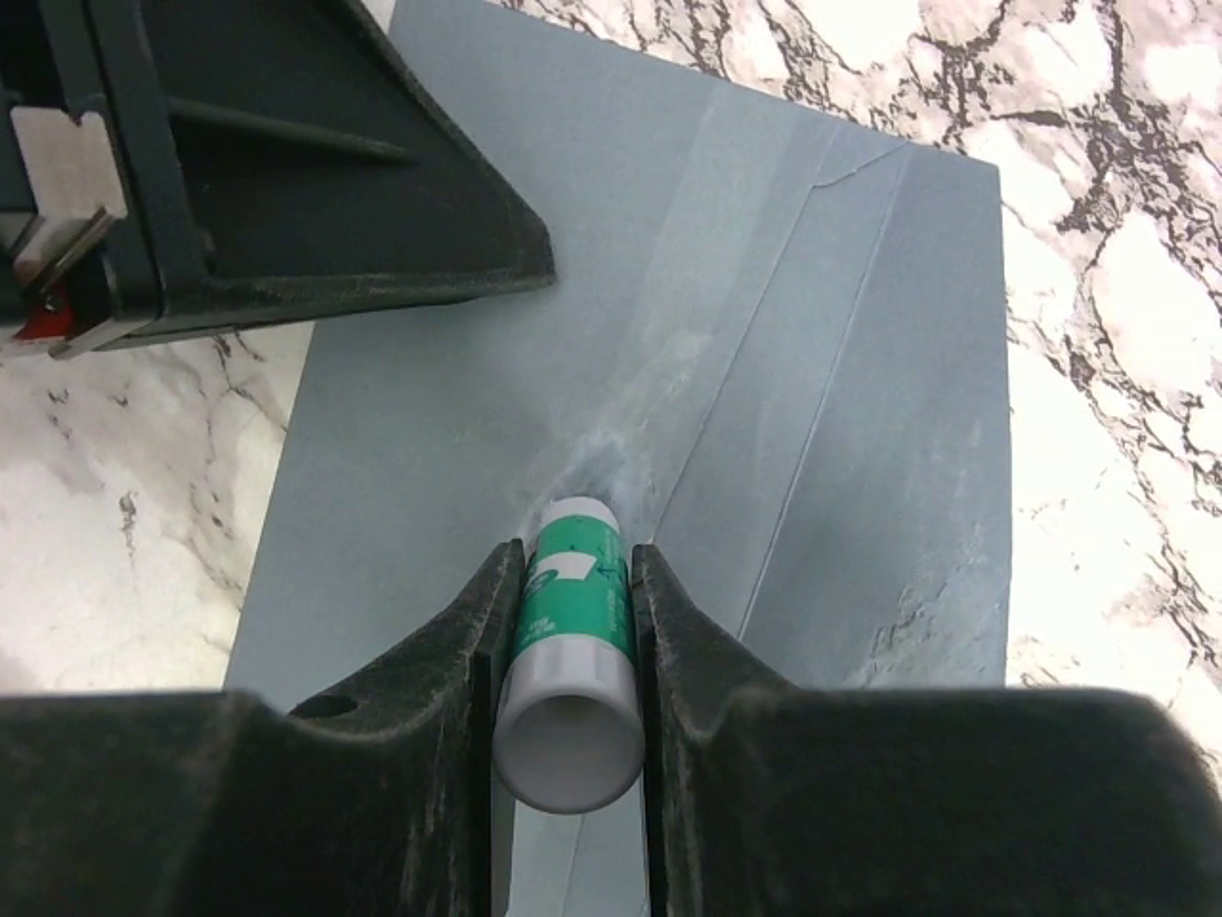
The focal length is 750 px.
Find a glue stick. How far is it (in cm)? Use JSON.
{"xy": [569, 736], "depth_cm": 9.9}
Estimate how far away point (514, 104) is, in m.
0.15
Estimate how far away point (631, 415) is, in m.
0.16
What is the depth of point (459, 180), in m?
0.13
